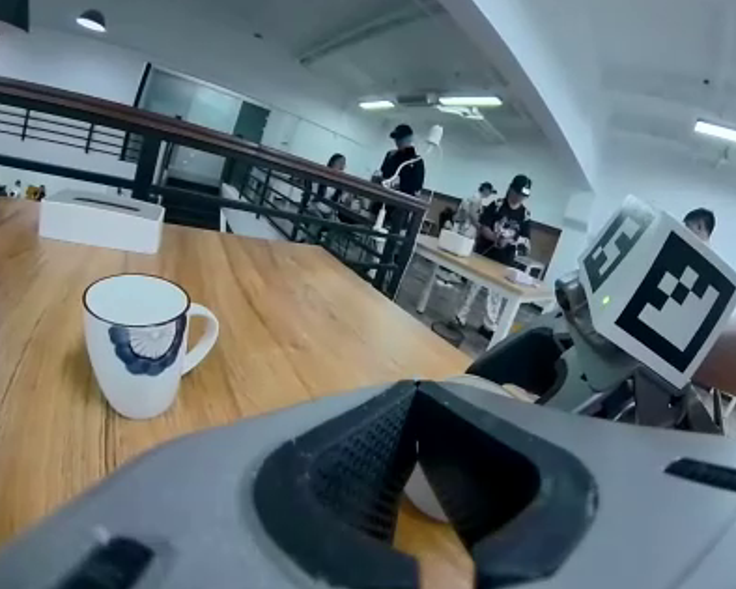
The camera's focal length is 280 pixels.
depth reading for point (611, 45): 153 centimetres
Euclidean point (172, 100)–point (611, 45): 683 centimetres
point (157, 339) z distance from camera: 17 centimetres
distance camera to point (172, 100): 404 centimetres
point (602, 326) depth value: 10 centimetres
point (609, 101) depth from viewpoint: 230 centimetres
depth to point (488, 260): 191 centimetres
